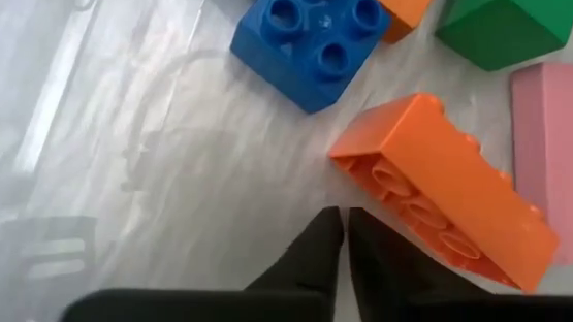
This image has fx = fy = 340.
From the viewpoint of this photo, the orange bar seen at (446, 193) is 8.5 cm away.
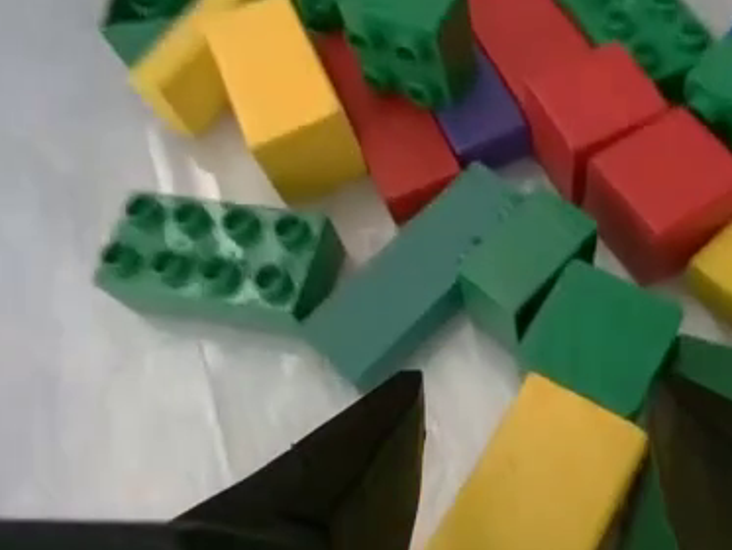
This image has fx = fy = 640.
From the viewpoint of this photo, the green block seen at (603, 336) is 13.8 cm away.
